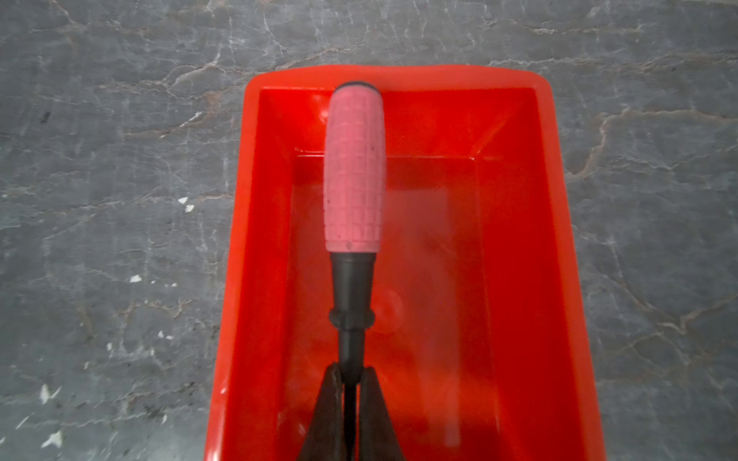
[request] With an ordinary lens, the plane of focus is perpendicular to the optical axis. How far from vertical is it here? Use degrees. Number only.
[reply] 78
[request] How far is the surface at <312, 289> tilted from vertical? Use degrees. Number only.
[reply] 89
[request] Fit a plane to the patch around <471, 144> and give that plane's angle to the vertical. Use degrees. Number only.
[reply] 2
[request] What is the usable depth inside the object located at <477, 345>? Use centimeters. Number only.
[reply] 5.9
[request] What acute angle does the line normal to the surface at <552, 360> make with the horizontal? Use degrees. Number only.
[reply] 1
